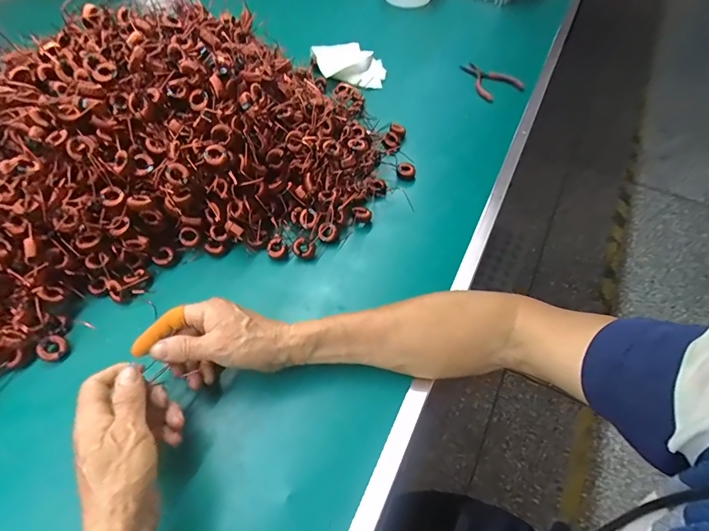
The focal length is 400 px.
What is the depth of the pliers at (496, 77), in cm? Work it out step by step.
Opposite edges: (459, 66), (524, 88)
Real span across the view ≈ 12.5 cm
Span in the image = sqrt((524 - 459)^2 + (88 - 66)^2) = 69 px
Distance = focal length * real span / span in the image = 400 * 12.5 / 69 = 72.5 cm
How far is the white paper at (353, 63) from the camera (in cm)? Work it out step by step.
Opposite edges: (310, 50), (386, 71)
Real span across the view ≈ 14.7 cm
Span in the image = sqrt((386 - 310)^2 + (71 - 50)^2) = 79 px
Distance = focal length * real span / span in the image = 400 * 14.7 / 79 = 74.4 cm
